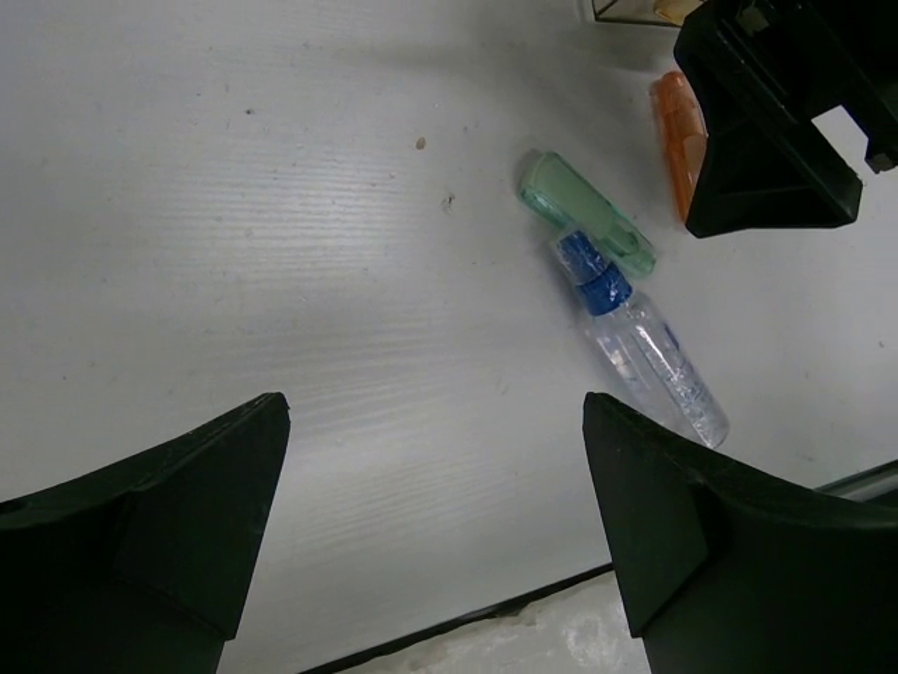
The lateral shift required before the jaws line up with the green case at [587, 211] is 7.0cm to the right.
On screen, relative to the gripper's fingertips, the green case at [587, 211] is higher.
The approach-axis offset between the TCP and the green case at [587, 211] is 13.1cm.
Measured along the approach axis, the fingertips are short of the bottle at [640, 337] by 8.0cm.
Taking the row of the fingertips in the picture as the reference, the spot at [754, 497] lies below it.
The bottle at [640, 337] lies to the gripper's right.
